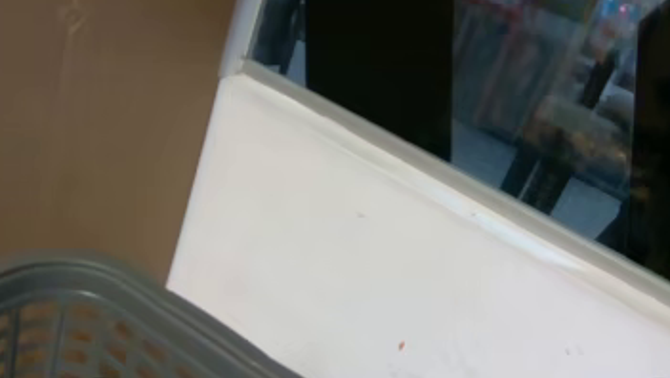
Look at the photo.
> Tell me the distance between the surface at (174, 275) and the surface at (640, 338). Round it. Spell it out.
twenty-four inches
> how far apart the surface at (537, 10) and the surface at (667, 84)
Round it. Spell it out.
six inches
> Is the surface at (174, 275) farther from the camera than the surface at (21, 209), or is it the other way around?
the surface at (174, 275)
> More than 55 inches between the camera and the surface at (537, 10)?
no
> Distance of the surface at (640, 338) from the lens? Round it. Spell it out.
twenty-three inches
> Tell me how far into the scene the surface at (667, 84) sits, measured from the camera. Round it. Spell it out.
twenty-two inches
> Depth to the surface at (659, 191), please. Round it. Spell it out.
twenty-three inches
